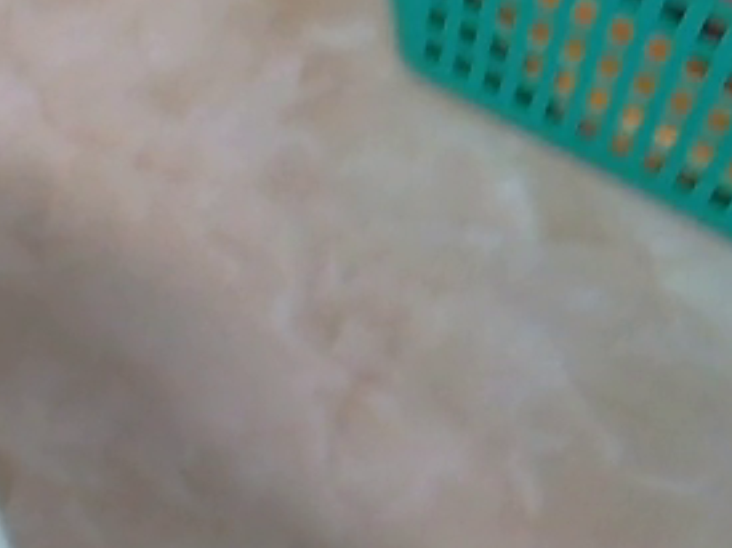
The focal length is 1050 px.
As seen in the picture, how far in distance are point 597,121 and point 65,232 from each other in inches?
6.12

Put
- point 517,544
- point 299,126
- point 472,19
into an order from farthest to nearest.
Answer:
point 299,126 → point 472,19 → point 517,544

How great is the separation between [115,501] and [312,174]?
0.404 feet

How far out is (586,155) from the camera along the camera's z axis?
0.331 metres

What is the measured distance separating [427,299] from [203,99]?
10.1 cm

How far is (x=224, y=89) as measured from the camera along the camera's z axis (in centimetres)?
34.1

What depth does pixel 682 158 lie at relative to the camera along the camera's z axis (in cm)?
30.6

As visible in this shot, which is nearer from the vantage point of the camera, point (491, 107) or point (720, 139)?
point (720, 139)

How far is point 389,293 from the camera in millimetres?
296

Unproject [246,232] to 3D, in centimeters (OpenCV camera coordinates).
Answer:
(-3.5, -1.2, 30.3)

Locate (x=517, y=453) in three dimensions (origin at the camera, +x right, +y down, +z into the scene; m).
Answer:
(0.038, 0.046, 0.269)

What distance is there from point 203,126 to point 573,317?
0.413 feet

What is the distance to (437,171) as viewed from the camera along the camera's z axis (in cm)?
33.0

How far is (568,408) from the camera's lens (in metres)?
0.280

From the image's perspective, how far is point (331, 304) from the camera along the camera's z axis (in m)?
0.291

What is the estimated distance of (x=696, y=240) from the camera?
0.326m

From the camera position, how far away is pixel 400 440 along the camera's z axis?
26.7 centimetres

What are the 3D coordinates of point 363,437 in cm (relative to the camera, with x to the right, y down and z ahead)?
(-0.1, 4.2, 26.5)

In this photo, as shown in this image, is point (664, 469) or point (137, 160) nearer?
point (664, 469)

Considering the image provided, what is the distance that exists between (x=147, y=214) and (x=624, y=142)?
0.140m

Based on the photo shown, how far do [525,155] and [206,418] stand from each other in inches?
5.49

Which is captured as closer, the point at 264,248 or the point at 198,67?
the point at 264,248

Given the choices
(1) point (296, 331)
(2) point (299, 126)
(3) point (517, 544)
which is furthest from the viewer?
(2) point (299, 126)
